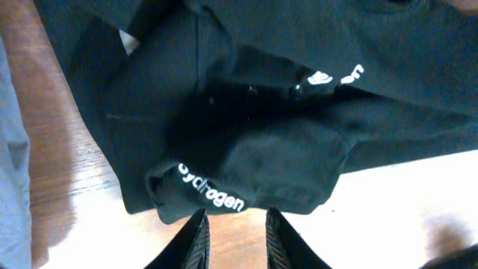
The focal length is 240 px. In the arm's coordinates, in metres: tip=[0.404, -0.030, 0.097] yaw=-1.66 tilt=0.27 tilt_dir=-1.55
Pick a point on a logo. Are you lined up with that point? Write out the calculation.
Logo: at (222, 200)
Going straight down, the gripper lands at: (202, 126)
Offset right in the picture ≈ 0.007 m
Offset up in the picture ≈ -0.043 m
Picture right, in the arm's axes = (cos(yaw), sin(yaw)) = (cos(-1.66), sin(-1.66)) = (-0.089, -0.996)
Picture up, in the arm's axes = (-sin(yaw), cos(yaw)) = (0.996, -0.089)
Move = offset right * picture right + offset up * picture up = 0.007 * (-0.089, -0.996) + (-0.043) * (0.996, -0.089) = (-0.043, -0.003) m
Target = tip + move = (0.404, -0.030) + (-0.043, -0.003) = (0.361, -0.033) m
Distance to move = sqrt((-0.043)^2 + (-0.003)^2) = 0.043 m
Lined up (within 0.02 m)? 0.043 >= 0.02, so no
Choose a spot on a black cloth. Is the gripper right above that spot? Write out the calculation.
Black cloth: at (213, 104)
Going straight down, the gripper lands at: (202, 126)
Offset right in the picture ≈ 0.009 m
Offset up in the picture ≈ 0.017 m
Picture right, in the arm's axes = (cos(yaw), sin(yaw)) = (cos(-1.66), sin(-1.66)) = (-0.089, -0.996)
Picture up, in the arm's axes = (-sin(yaw), cos(yaw)) = (0.996, -0.089)
Move = offset right * picture right + offset up * picture up = 0.009 * (-0.089, -0.996) + 0.017 * (0.996, -0.089) = (0.016, -0.010) m
Target = tip + move = (0.404, -0.030) + (0.016, -0.010) = (0.420, -0.040) m
Distance to move = sqrt(0.016^2 + (-0.010)^2) = 0.019 m
Lined up (within 0.02 m)? 0.019 < 0.02, so yes
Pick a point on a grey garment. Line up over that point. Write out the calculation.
Grey garment: at (16, 216)
Going straight down, the gripper lands at: (202, 126)
Offset right in the picture ≈ -0.116 m
Offset up in the picture ≈ -0.032 m
Picture right, in the arm's axes = (cos(yaw), sin(yaw)) = (cos(-1.66), sin(-1.66)) = (-0.089, -0.996)
Picture up, in the arm's axes = (-sin(yaw), cos(yaw)) = (0.996, -0.089)
Move = offset right * picture right + offset up * picture up = -0.116 * (-0.089, -0.996) + (-0.032) * (0.996, -0.089) = (-0.022, 0.118) m
Target = tip + move = (0.404, -0.030) + (-0.022, 0.118) = (0.382, 0.088) m
Distance to move = sqrt((-0.022)^2 + 0.118^2) = 0.120 m
Already lined up (within 0.02 m)? 0.120 >= 0.02, so no
